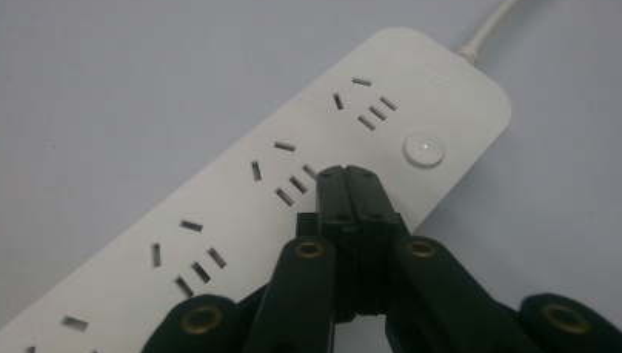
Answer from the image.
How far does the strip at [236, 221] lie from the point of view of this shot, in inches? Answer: 4.3 inches
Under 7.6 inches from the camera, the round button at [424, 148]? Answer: yes
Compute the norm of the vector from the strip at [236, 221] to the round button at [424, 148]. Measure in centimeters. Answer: 7.1 centimeters
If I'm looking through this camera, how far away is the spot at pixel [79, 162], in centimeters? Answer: 15.2 centimeters
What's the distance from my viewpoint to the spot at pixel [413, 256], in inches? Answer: 2.6 inches
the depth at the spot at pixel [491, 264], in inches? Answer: 5.4 inches
